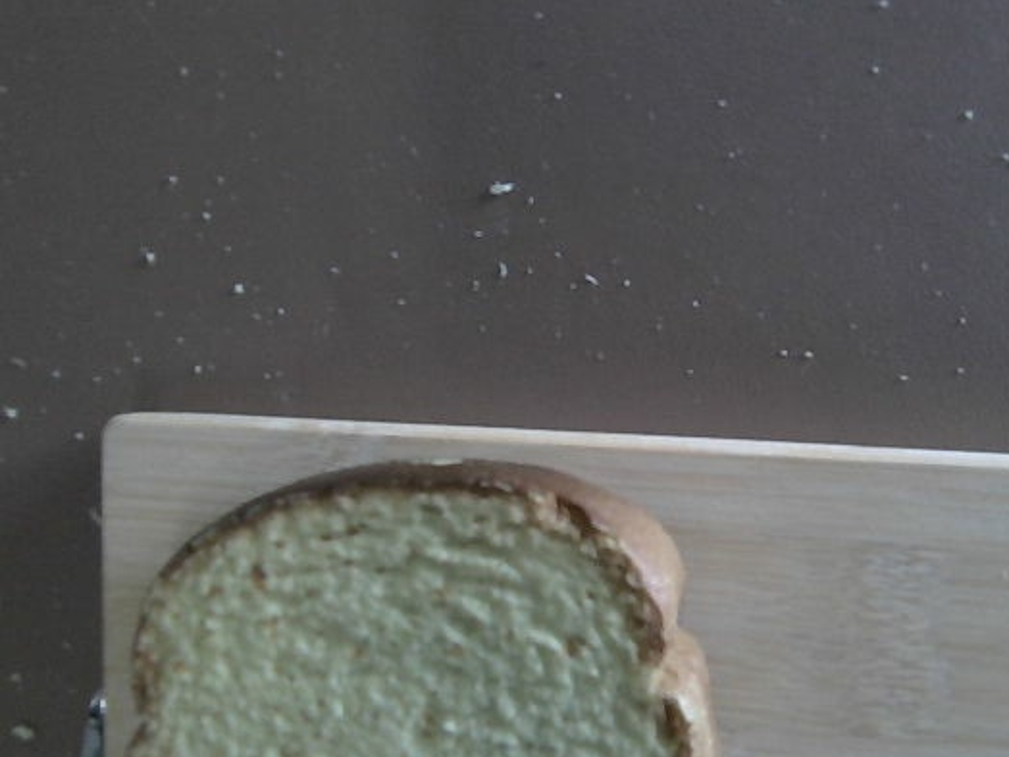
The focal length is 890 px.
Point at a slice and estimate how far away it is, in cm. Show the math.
Position in the image: (416, 677)
Endpoints: (135, 676), (703, 676)
Apparent size = 703 - 135 = 568 px
Actual size ≈ 9.3 cm
Depth = focal length × actual size / apparent size = 890 × 9.3 / 568 = 14.6 cm
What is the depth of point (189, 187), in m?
0.194
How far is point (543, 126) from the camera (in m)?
0.187
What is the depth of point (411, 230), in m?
0.191
